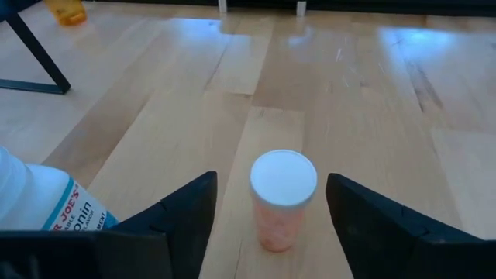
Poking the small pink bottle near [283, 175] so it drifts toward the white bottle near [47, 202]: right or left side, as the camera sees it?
right
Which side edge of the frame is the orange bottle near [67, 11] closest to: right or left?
left
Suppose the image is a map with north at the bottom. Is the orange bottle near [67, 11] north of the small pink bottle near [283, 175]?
no
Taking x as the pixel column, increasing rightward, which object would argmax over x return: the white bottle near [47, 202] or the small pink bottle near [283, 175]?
the small pink bottle
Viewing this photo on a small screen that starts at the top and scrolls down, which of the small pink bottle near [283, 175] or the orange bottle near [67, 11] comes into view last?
the small pink bottle
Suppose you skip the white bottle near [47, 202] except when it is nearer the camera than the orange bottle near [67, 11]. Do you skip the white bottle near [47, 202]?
no
